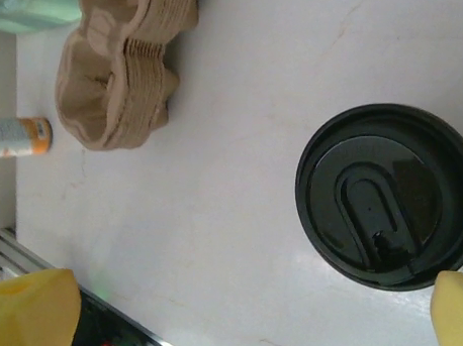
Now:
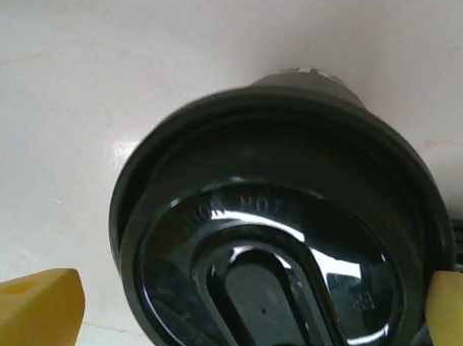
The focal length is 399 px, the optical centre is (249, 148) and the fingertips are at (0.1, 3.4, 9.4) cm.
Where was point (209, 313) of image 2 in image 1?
[342, 215]
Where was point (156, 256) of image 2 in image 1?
[315, 187]
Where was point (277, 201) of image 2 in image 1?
[370, 147]
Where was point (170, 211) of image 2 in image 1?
[323, 160]
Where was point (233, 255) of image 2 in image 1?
[353, 179]
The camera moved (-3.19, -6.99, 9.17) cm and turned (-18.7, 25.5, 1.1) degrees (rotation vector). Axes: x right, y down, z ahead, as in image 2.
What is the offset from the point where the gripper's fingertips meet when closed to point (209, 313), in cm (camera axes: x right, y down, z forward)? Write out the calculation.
Same point in image 1: (342, 215)
Lens distortion: small
With the camera's turn undone = (342, 215) rotated by (18.7, -25.5, -1.1) degrees = (160, 81)
Parallax in y = 81 - 313 = -232 px
Pixels from centre = 81 - 148 = -67 px
Depth = (focal length * move down - pixels from centre * move ahead) / parallax = (399 * (-6.99) - (-67) * 9.17) / (-232) = (-2789.01 - (-614.39)) / (-232) = -2174.62 / (-232) = 9.4 cm
Right of the camera = (x - centre x) * depth / focal length = (209 - 249) * 9.4 / 399 = -0.9 cm
Down from the camera = (y - centre y) * depth / focal length = (313 - 148) * 9.4 / 399 = 3.9 cm
From the fingertips = (right, down, depth) - fingertips = (-0.9, 3.9, 9.4) - (0.1, 3.4, 9.4) = (-1.0, 0.5, 0.0) cm
Between the fingers? yes
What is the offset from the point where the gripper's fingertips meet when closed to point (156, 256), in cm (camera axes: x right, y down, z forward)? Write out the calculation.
Same point in image 1: (315, 187)
Lens distortion: small
With the camera's turn undone = (315, 187) rotated by (18.7, -25.5, -1.1) degrees = (131, 52)
Parallax in y = 52 - 256 = -204 px
Pixels from centre = 52 - 148 = -96 px
Depth = (focal length * move down - pixels from centre * move ahead) / parallax = (399 * (-6.99) - (-96) * 9.17) / (-204) = (-2789.01 - (-880.32)) / (-204) = -1908.69 / (-204) = 9.4 cm
Right of the camera = (x - centre x) * depth / focal length = (156 - 249) * 9.4 / 399 = -2.2 cm
Down from the camera = (y - centre y) * depth / focal length = (256 - 148) * 9.4 / 399 = 2.5 cm
From the fingertips = (right, down, depth) - fingertips = (-2.2, 2.5, 9.4) - (0.1, 3.4, 9.4) = (-2.3, -0.9, 0.0) cm
Between the fingers? maybe
